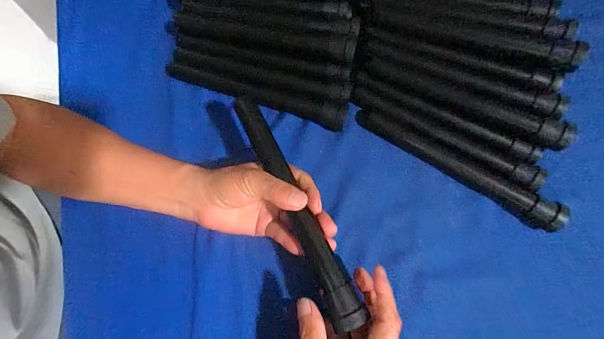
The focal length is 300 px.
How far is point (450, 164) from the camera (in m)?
0.356
